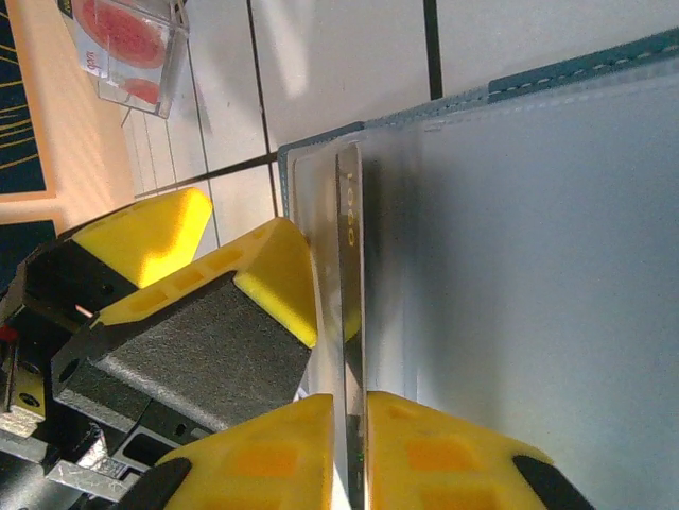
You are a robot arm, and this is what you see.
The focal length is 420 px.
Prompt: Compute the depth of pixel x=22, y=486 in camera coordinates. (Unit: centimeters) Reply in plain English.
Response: From the viewpoint of this photo, pixel x=22, y=486 is 12.6 cm away.

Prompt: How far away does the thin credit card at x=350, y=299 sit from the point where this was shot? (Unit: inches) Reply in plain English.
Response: The thin credit card at x=350, y=299 appears at a camera distance of 3.7 in.

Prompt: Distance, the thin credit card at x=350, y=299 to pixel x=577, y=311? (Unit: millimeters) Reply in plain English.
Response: The segment joining the thin credit card at x=350, y=299 and pixel x=577, y=311 has a length of 45 mm.

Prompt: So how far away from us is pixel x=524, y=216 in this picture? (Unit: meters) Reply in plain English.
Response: Measured from the camera, pixel x=524, y=216 is 0.075 m away.

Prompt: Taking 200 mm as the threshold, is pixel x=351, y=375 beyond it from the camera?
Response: Nope

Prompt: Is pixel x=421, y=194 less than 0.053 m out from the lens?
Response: Nope

